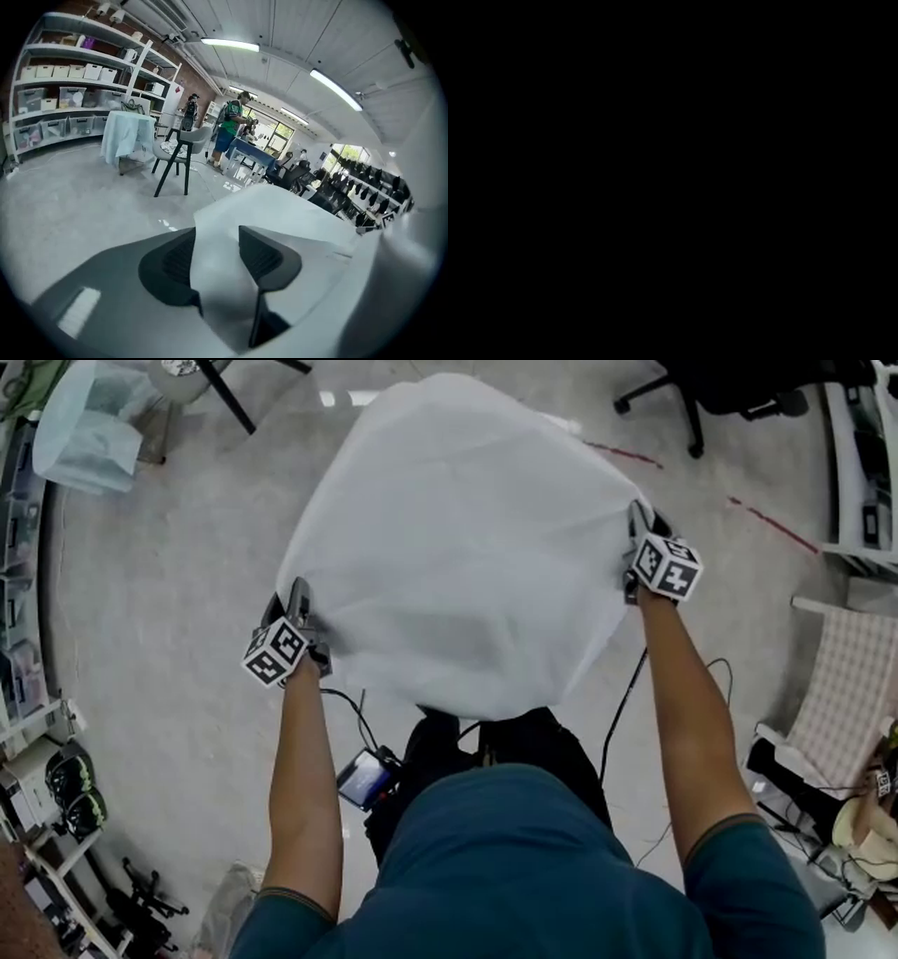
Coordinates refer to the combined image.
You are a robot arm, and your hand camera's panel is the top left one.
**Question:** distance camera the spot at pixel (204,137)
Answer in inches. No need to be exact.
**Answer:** Its depth is about 40 inches.

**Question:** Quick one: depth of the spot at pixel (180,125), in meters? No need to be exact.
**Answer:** The spot at pixel (180,125) sits about 3.37 meters away.

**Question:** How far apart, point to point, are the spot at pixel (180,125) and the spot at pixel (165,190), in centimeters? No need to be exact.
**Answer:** It comes to 304 centimeters.

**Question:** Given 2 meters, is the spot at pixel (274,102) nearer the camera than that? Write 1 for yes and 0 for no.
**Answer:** 0

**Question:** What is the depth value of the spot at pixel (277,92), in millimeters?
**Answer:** I'd say 2928 millimeters.

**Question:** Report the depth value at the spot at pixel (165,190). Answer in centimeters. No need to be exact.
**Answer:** The camera is 118 centimeters from the spot at pixel (165,190).

